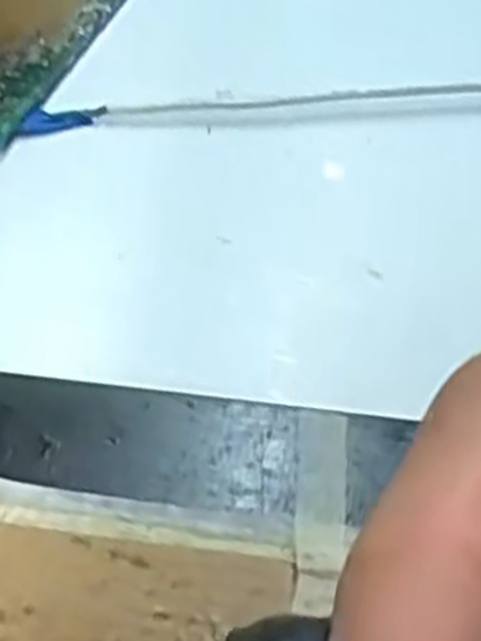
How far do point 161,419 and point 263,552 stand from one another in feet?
0.14

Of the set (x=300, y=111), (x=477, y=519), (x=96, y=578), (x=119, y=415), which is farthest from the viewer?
(x=300, y=111)

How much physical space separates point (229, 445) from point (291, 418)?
0.02m

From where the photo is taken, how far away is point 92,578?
0.21 m

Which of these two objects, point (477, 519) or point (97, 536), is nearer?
point (477, 519)

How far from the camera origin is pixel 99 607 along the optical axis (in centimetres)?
20.9

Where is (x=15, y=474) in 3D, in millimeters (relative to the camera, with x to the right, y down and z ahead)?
(-52, 36, 230)

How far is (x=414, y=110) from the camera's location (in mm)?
325

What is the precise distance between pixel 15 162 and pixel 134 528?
0.455ft

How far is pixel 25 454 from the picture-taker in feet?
0.76

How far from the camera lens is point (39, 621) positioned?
207mm

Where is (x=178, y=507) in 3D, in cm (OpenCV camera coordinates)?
(-1.4, 4.3, 22.7)

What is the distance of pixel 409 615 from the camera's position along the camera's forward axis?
0.299 ft

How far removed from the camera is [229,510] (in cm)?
22.6

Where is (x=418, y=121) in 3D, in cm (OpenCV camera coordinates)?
(5.7, -6.3, 32.5)

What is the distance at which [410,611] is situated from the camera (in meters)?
0.09

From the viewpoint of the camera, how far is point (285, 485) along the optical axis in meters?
0.23

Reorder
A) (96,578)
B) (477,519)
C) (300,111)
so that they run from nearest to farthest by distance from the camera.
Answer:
(477,519) → (96,578) → (300,111)

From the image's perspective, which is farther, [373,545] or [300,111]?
[300,111]

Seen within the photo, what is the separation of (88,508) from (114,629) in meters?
0.03

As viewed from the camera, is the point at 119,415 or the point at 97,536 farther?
the point at 119,415

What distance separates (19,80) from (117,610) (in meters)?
0.18
